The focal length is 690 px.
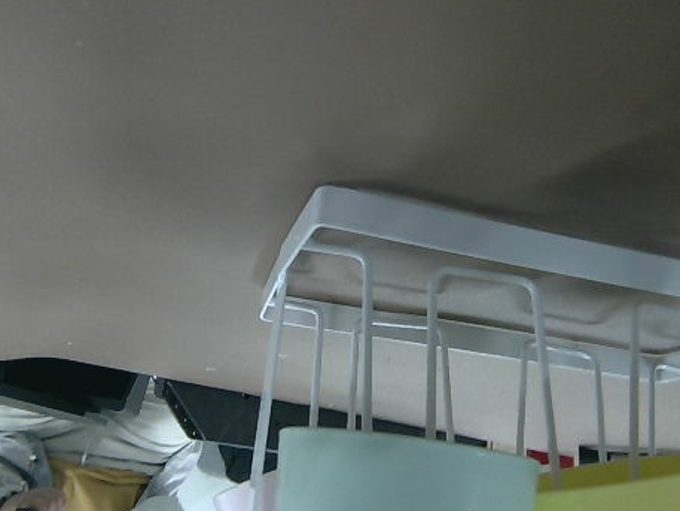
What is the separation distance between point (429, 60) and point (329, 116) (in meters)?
0.037

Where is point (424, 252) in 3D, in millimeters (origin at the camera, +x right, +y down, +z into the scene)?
(33, -1, 265)

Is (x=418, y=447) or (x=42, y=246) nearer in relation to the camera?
(x=418, y=447)

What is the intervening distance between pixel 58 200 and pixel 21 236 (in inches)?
2.12

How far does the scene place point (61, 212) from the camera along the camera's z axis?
0.271 metres

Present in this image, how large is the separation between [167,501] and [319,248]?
136.2cm

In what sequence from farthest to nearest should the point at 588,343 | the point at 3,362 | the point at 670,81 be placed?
the point at 3,362
the point at 588,343
the point at 670,81

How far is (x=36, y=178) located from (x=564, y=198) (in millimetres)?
178

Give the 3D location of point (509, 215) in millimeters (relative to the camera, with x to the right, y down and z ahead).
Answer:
(57, -14, 231)

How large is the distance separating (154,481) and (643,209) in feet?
4.911

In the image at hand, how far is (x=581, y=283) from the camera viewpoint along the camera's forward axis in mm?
285

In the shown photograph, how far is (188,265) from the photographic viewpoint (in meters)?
0.317

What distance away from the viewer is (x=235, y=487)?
27.6cm

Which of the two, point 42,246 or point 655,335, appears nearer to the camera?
point 42,246

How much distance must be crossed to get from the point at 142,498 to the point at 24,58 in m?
1.497

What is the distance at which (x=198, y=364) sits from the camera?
1.760 feet

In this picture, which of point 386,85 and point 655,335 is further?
point 655,335

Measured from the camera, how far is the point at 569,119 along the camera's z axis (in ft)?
0.571

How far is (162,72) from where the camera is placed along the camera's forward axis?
17.5 cm

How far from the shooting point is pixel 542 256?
0.236 meters

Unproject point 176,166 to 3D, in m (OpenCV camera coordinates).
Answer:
(-0.052, -0.028, 0.223)

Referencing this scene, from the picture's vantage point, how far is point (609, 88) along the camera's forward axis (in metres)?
0.160

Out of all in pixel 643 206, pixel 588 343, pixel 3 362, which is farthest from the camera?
pixel 3 362
